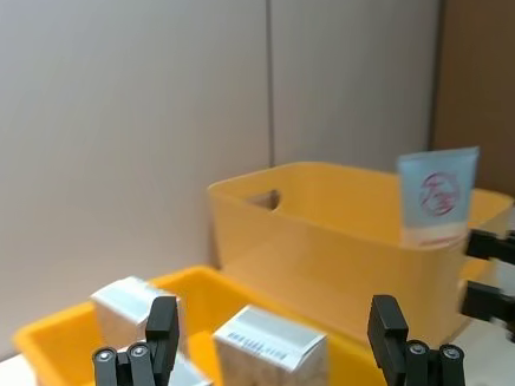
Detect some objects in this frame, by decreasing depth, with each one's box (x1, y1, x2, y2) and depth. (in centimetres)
yellow plastic bin: [209, 163, 514, 345]; 43.0 cm
light blue tube: [398, 148, 480, 247]; 41.3 cm
white small box: [91, 276, 187, 353]; 31.9 cm

